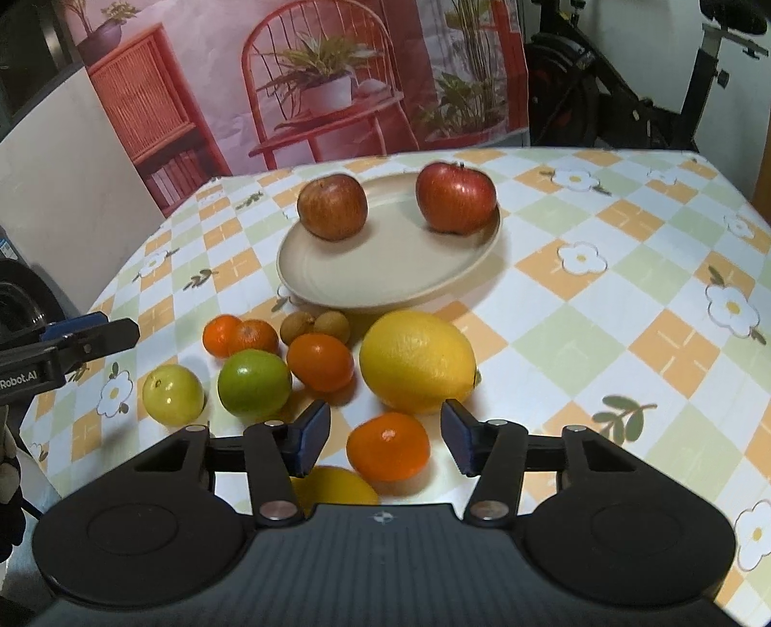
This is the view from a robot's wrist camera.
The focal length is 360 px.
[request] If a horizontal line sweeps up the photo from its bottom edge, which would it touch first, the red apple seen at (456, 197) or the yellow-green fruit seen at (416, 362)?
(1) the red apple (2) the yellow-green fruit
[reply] 2
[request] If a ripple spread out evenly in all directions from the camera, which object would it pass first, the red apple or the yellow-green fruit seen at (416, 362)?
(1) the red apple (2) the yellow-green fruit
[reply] 2
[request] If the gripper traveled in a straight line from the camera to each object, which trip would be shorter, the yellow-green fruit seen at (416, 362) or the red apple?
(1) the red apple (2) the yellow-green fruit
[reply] 2
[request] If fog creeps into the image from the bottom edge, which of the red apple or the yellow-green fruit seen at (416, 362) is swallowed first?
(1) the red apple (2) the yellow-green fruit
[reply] 2
